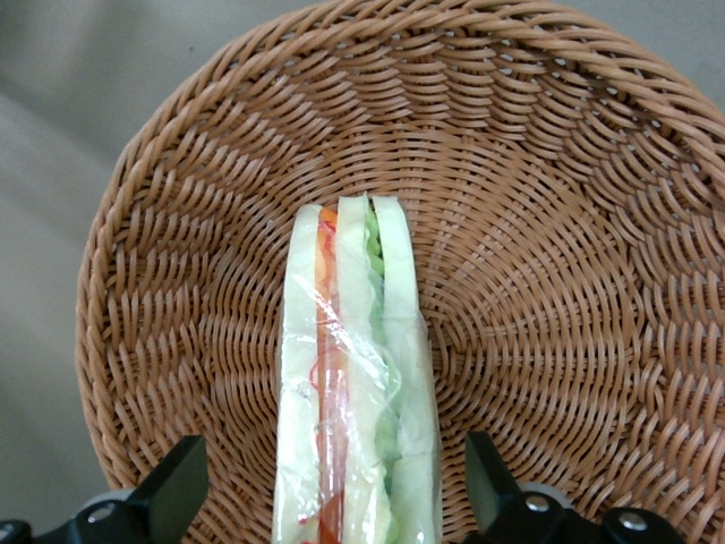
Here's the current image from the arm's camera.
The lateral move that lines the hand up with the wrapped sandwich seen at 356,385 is 0.4 inches right.
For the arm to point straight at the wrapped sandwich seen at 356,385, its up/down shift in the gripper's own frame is 0.8 inches up.
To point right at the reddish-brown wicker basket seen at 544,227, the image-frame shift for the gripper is up.
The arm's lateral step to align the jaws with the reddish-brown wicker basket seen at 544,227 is 3.7 inches right.
